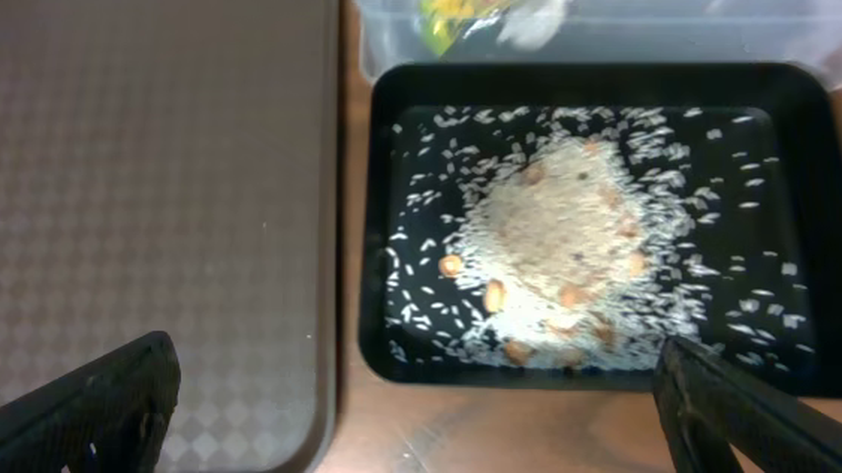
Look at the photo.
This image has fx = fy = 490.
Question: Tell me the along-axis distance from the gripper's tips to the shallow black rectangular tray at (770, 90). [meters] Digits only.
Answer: 0.228

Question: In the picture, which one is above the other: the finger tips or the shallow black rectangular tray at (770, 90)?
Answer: the shallow black rectangular tray at (770, 90)

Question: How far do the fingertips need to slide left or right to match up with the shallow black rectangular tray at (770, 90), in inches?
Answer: right by 8.7

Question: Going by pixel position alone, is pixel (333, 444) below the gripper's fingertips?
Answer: yes

